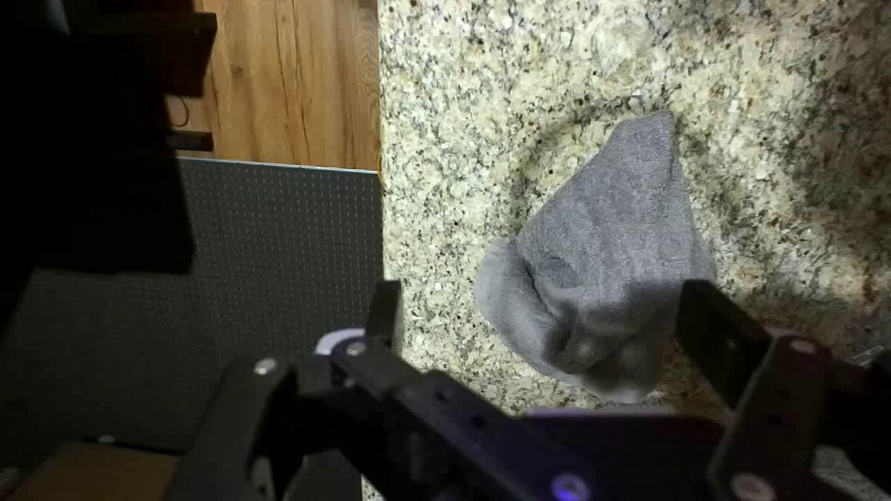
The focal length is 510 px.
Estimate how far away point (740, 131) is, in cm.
48.0
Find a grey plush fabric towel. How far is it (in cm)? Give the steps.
Location: (580, 279)
Opposite edges: (525, 360), (689, 205)
Size in pixels = sqrt((689 - 525)^2 + (360 - 205)^2) = 226 px
Physical size: about 18.6 cm
Distance = focal length * physical size / size in pixels = 510 * 18.6 / 226 = 42.0 cm
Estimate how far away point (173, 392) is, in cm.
199.6
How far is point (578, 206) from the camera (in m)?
0.41
